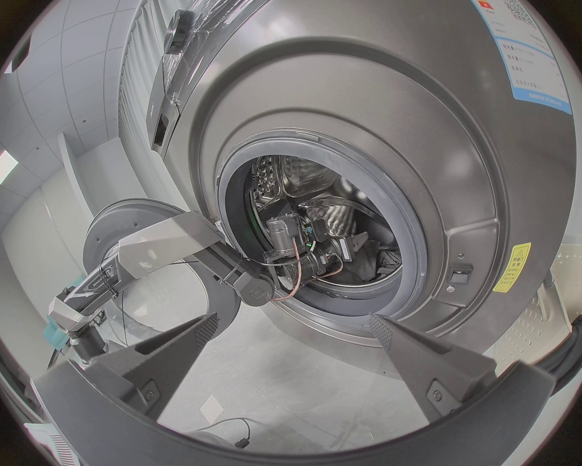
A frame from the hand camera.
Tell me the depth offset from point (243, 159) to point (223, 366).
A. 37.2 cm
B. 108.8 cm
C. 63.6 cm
A. 37.2 cm
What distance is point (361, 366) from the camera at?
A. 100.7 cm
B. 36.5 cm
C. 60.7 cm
B. 36.5 cm
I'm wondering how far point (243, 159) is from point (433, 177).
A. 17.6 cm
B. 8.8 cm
A. 17.6 cm
